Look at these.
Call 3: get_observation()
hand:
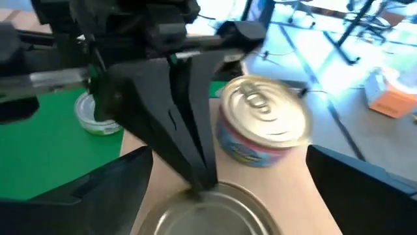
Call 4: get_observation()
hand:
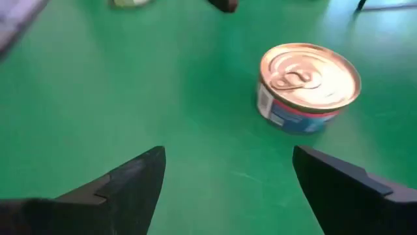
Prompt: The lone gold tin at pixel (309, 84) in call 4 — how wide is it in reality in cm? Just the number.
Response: 8.4

